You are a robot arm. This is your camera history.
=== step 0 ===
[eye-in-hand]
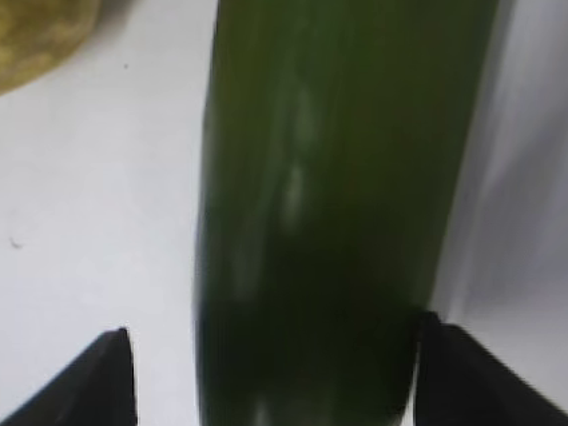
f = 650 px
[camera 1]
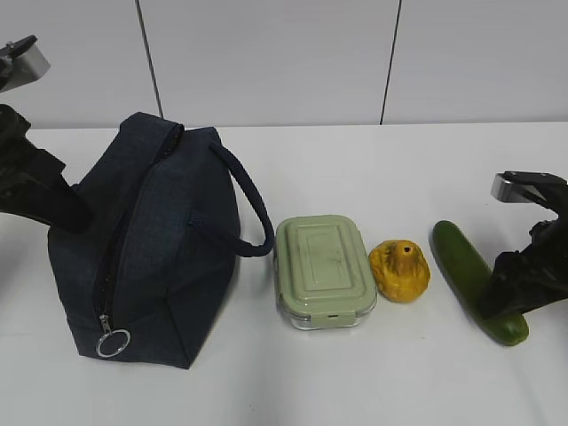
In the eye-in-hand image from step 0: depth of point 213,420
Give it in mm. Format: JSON {"result_mm": 126}
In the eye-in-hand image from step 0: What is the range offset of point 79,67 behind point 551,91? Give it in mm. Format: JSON {"result_mm": 31}
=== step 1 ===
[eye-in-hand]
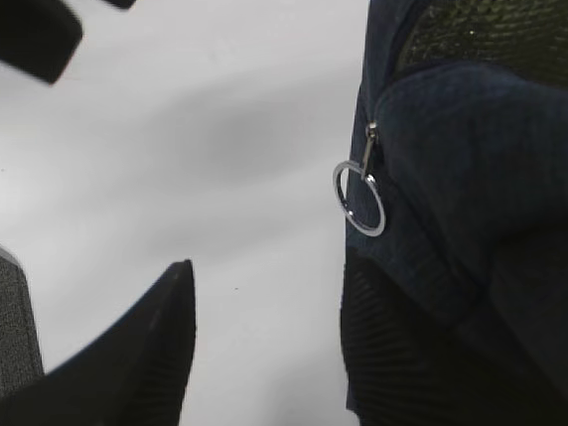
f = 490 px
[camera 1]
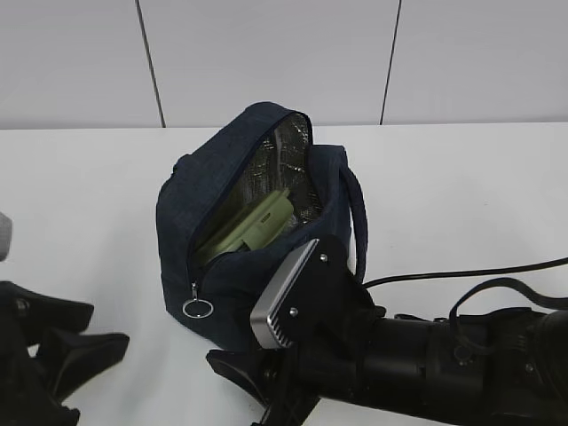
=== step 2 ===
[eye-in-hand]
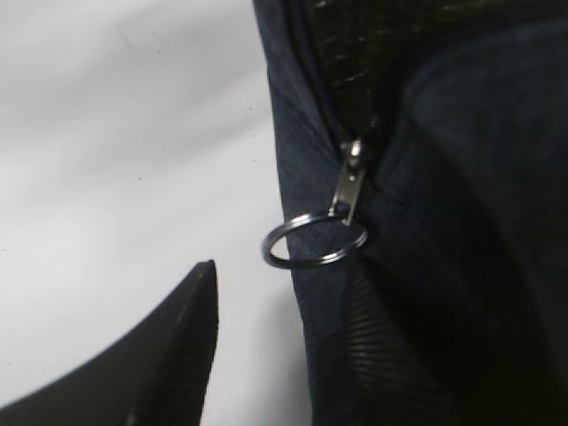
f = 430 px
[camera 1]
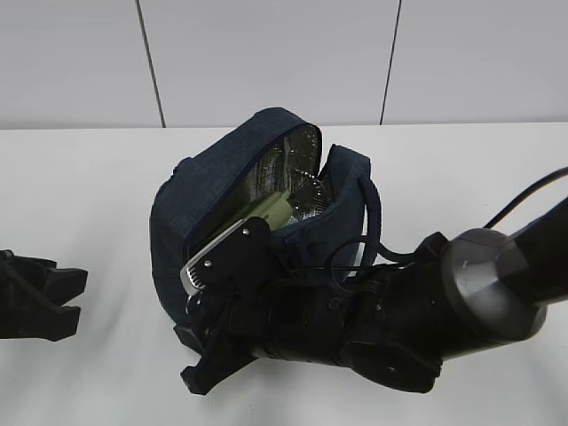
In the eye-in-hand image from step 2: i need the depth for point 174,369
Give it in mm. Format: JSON {"result_mm": 76}
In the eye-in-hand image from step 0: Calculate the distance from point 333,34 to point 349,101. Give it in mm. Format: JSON {"result_mm": 11}
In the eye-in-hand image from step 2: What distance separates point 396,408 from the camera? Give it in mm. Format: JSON {"result_mm": 78}
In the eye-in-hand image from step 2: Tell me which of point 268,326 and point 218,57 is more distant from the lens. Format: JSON {"result": "point 218,57"}
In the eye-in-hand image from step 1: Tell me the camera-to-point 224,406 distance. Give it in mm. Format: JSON {"result_mm": 208}
